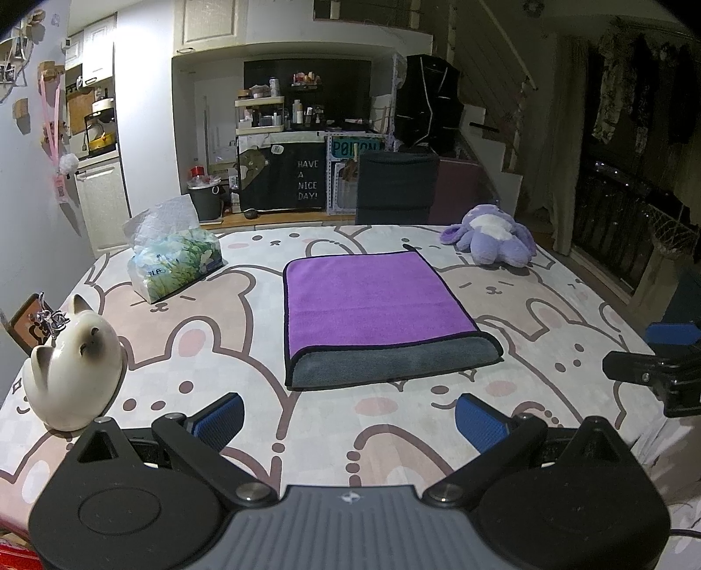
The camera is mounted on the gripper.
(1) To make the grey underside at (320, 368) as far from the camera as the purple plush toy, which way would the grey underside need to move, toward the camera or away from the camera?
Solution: Away from the camera.
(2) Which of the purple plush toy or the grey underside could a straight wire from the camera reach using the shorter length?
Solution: The grey underside.
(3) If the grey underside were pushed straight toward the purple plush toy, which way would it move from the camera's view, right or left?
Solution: Right.
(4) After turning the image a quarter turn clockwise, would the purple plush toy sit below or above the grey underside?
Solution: Below.
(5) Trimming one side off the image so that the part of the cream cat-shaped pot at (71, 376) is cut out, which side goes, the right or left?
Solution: Left.
